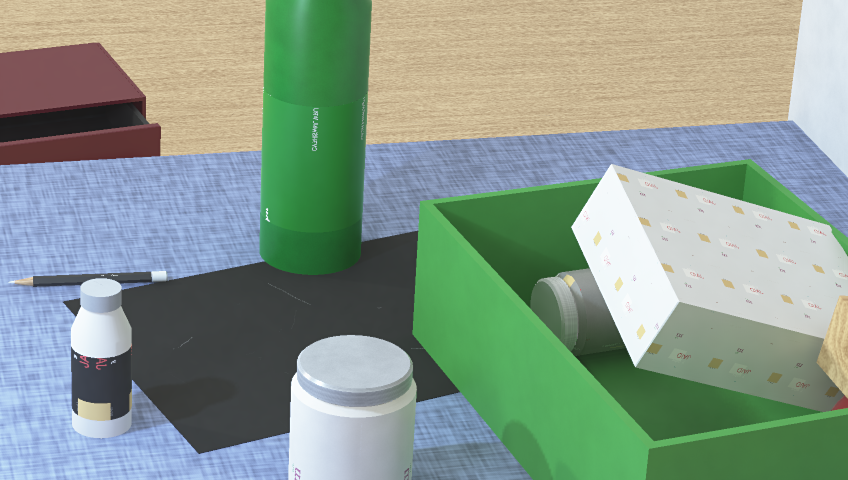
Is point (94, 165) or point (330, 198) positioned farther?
point (94, 165)

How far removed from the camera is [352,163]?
206.6 centimetres

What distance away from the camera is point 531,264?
201.4 cm

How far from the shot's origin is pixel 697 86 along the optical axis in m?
4.793

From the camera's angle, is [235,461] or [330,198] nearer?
[235,461]

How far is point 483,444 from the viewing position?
1857 millimetres

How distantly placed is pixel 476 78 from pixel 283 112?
2.750m

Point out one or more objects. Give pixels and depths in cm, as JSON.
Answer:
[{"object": "bottle", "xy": [101, 362], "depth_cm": 180.8}, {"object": "box", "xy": [715, 286], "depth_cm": 177.8}]

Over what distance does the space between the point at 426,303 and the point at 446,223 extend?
3.23 inches

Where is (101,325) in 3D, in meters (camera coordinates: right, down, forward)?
(-0.236, 0.063, 1.800)

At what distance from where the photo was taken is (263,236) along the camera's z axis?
210.7cm

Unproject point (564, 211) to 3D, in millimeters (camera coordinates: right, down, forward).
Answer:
(114, -23, 2004)

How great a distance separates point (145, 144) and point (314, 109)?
1437mm

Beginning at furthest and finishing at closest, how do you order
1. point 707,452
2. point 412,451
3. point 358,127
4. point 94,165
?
point 94,165 → point 358,127 → point 412,451 → point 707,452

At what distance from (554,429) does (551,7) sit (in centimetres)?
344.2

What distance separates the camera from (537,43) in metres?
4.956

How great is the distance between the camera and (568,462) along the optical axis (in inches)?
68.88

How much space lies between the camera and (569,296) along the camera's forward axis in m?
1.945
